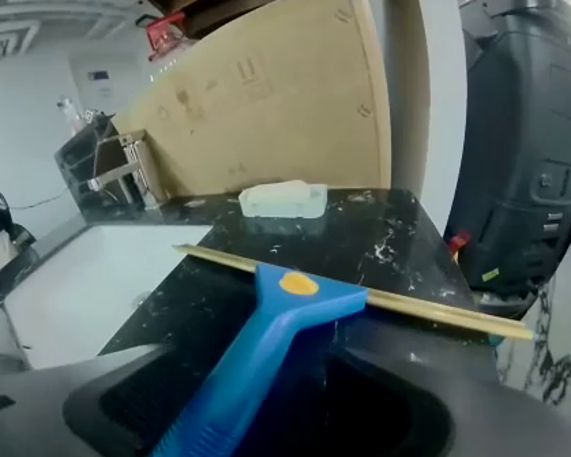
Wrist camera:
**Question:** Of pixel (235, 109) and pixel (239, 68), which is a longer way from the camera?
**Answer:** pixel (235, 109)

**Question:** camera-to-pixel (410, 169) minus camera-to-pixel (145, 210) (centimetres)? Roughly is fine.
**Answer:** 17

**Question:** I need the actual distance from pixel (434, 238) to pixel (145, 210), not the on-screen one. [centimetres] Roughly is fine.
**Answer:** 54

**Question:** Would pixel (157, 123) be more than 70 cm from the camera in this shot?
**Answer:** no

**Question:** Give me the depth of pixel (181, 232). [centimetres] Roughly is fine.
**Answer:** 30

**Question:** How far is pixel (434, 238) from me, looking through this camera (centimetres)? Roughly is fine.
**Answer:** 21

